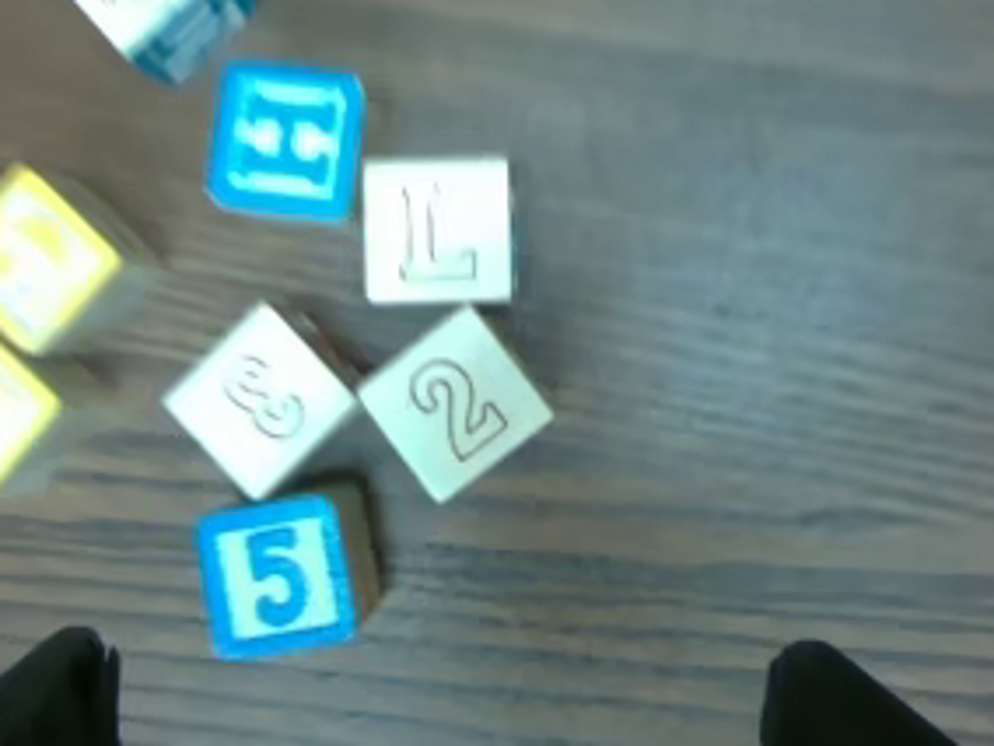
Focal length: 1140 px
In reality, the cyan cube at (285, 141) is 3.1 centimetres wide.
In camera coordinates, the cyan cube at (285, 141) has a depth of 24.0 centimetres.
